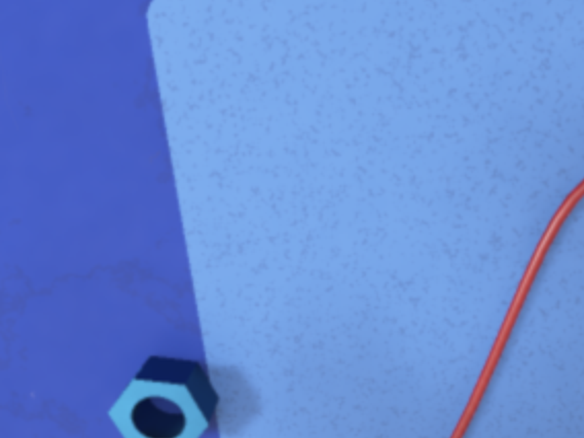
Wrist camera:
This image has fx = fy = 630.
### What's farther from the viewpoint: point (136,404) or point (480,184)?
Point (136,404).

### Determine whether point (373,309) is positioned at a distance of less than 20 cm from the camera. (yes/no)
No.

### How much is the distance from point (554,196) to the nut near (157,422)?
21.0 cm.

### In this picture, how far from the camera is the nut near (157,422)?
30.9 cm.

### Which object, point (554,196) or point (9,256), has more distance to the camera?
Point (9,256).

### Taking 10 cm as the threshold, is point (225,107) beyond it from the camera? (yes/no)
Yes.

